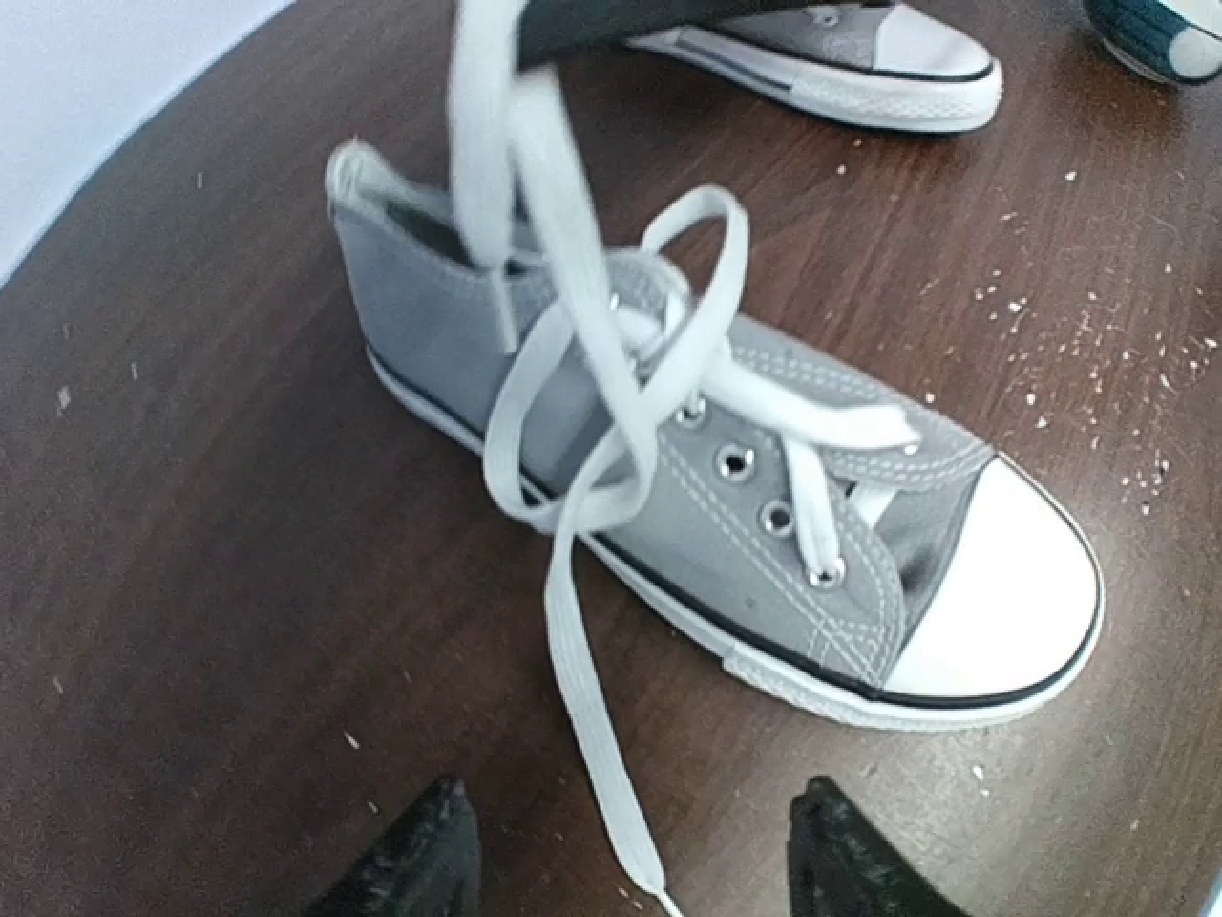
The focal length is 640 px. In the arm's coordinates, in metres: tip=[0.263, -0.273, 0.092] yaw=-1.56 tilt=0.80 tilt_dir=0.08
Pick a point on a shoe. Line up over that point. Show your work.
Shoe: pixel (863, 65)
Where the gripper would land: (655, 771)
Offset right in the picture ≈ 0.092 m
Offset up in the picture ≈ 0.254 m
Picture right, in the arm's axes = (cos(yaw), sin(yaw)) = (cos(-1.56), sin(-1.56)) = (0.011, -1.000)
Picture up, in the arm's axes = (-sin(yaw), cos(yaw)) = (1.000, 0.011)
Move = offset right * picture right + offset up * picture up = 0.092 * (0.011, -1.000) + 0.254 * (1.000, 0.011) = (0.255, -0.089) m
Goal = tip + move = (0.263, -0.273) + (0.255, -0.089) = (0.518, -0.362) m
Length of the move = sqrt(0.255^2 + (-0.089)^2) = 0.270 m
Lined up before the move (within 0.02 m)? 0.270 >= 0.02, so no
